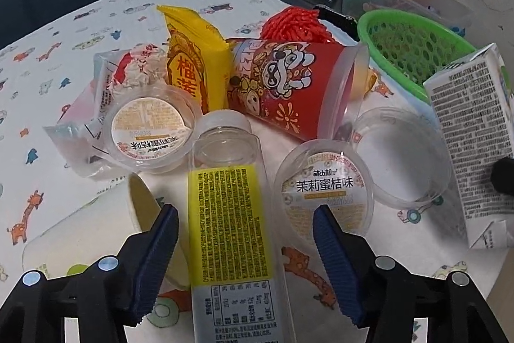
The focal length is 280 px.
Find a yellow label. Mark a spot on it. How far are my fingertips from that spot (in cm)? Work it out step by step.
Where the fingertips would meet: pixel (242, 212), depth: about 13.1 cm
Yellow label: pixel (230, 249), depth: about 11.5 cm
Forward = object depth - fingertip depth = 11.5 - 13.1 = -1.6 cm
Right of the fingertips: about -0.5 cm
Down from the fingertips: about 1.3 cm
Distance = sqrt(forward^2 + right^2 + down^2) = sqrt((-1.6)^2 + (-0.5)^2 + 1.3^2) = 2.1 cm
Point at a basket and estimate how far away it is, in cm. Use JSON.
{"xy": [409, 46], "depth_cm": 42.9}
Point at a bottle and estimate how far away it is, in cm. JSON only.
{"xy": [244, 338], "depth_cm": 9.0}
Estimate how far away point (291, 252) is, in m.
0.165
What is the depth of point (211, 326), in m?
0.093
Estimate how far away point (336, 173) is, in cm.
15.9
